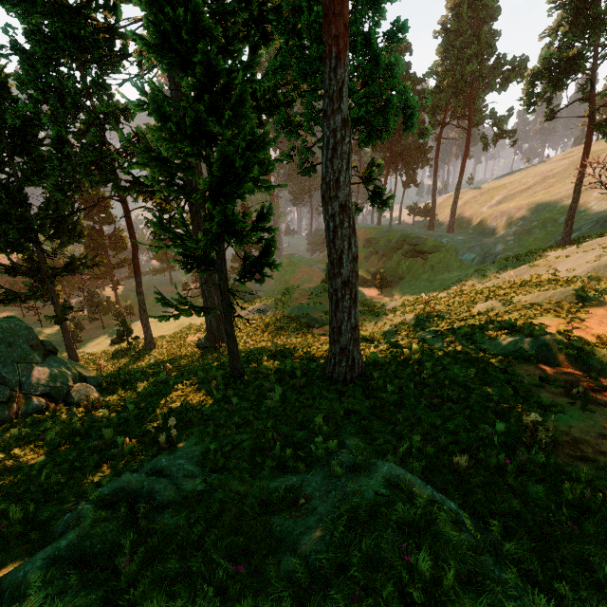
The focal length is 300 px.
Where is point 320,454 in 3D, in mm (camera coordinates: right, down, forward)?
(309, 2817, 5652)

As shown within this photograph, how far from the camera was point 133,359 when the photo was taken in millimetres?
26469

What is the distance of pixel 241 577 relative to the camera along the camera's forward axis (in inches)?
140

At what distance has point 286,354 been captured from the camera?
1403 centimetres

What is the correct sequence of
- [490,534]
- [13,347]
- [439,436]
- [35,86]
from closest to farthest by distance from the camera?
1. [490,534]
2. [439,436]
3. [13,347]
4. [35,86]

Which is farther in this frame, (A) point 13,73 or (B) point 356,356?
(A) point 13,73

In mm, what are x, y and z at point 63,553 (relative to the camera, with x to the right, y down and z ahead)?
(-3002, 3120, 3789)

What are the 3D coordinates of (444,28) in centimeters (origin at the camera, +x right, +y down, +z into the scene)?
(1974, -3848, 4253)

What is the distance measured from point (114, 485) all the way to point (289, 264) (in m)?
54.2

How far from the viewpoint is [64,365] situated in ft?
43.7

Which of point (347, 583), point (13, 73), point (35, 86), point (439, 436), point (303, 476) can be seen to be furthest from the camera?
point (13, 73)

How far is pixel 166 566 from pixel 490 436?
6129 mm

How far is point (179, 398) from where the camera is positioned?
1069cm

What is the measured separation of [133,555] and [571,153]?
83389mm

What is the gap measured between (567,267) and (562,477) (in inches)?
772

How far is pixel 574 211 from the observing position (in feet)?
86.5

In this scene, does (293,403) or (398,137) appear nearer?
(293,403)

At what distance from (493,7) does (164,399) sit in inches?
2214

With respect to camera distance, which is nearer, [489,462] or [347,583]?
[347,583]

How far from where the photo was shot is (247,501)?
5.06m

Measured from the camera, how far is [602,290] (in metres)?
13.8

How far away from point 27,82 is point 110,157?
260 inches

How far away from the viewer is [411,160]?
57969 mm
